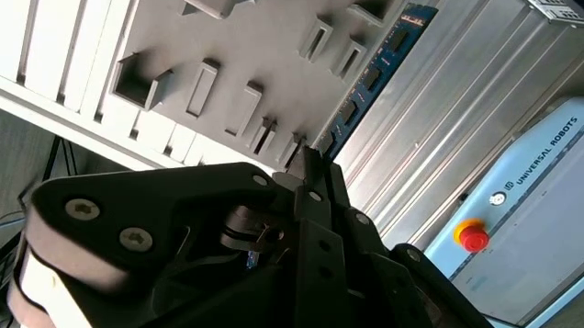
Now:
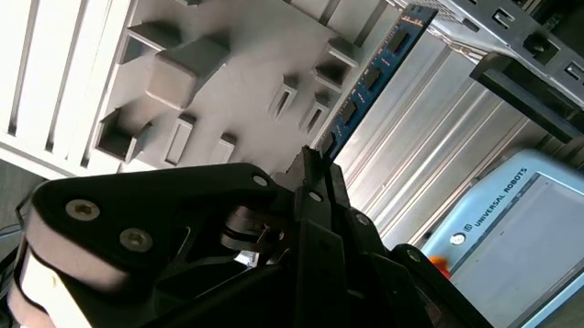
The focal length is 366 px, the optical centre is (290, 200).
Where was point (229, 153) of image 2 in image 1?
[255, 103]
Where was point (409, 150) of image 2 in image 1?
[447, 101]
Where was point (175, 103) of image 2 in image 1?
[215, 8]
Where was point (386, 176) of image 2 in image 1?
[420, 133]
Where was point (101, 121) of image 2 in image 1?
[119, 62]
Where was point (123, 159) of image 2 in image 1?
[142, 106]
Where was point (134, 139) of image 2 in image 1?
[154, 83]
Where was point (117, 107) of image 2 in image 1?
[136, 51]
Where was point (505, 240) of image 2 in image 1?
[547, 201]
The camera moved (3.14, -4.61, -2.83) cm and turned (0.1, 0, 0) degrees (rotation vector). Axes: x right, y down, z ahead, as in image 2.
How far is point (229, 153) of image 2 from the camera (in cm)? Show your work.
Same point in image 1: (255, 103)
Lens distortion: small
Corrected for the turn = (255, 103) rotated by (-0.1, 0, 0) degrees = (255, 104)
Disparity in y = 104 - 153 = -49 px
Pixels from centre = 104 - 200 = -96 px
Depth = (focal length * move down - pixels from centre * move ahead) / disparity = (366 * (-4.61) - (-96) * (-2.83)) / (-49) = (-1687.26 - 271.68) / (-49) = -1958.94 / (-49) = 40.0 cm
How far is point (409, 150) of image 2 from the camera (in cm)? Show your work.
Same point in image 1: (447, 101)
Lens distortion: small
Corrected for the turn = (447, 101) rotated by (-0.1, 0, 0) degrees = (447, 102)
Disparity in y = 102 - 150 = -48 px
Pixels from centre = 102 - 200 = -98 px
Depth = (focal length * move down - pixels from centre * move ahead) / disparity = (366 * (-4.61) - (-98) * (-2.83)) / (-48) = (-1687.26 - 277.34) / (-48) = -1964.6 / (-48) = 40.9 cm
